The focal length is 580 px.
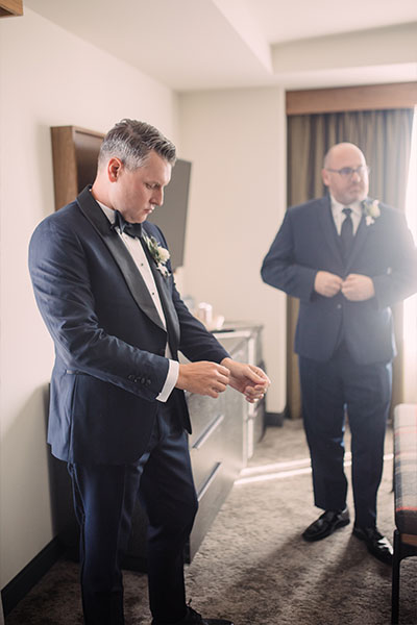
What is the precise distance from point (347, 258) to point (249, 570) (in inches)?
56.7

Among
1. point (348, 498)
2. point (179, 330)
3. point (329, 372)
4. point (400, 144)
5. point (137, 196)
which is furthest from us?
point (400, 144)

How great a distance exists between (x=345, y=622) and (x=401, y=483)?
0.56 m

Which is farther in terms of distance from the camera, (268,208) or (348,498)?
(268,208)

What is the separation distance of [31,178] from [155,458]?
4.20 ft

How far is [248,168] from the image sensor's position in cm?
411

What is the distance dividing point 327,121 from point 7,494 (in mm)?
3265

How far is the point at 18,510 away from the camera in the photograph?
234 centimetres

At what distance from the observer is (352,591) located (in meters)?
2.32

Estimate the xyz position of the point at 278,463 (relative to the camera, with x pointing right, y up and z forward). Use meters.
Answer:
(0.45, -0.95, 3.66)

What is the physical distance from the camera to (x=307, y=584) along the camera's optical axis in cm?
238

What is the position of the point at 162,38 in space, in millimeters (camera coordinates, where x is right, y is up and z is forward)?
(-230, 1362, 2865)

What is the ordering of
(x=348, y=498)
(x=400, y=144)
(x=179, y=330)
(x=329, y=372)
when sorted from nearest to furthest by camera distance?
(x=179, y=330) < (x=329, y=372) < (x=348, y=498) < (x=400, y=144)

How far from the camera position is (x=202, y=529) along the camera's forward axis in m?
2.67

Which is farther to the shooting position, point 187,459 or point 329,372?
point 329,372

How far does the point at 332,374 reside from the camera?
8.66 ft

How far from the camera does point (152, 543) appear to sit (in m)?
1.93

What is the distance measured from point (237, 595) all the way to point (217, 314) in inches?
90.0

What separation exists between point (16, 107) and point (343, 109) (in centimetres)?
252

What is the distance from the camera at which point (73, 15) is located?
244 cm

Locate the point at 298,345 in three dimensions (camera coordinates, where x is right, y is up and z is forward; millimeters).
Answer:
(425, -155, 2723)

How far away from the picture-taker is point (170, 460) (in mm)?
1880

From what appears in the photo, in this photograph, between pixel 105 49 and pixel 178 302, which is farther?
pixel 105 49
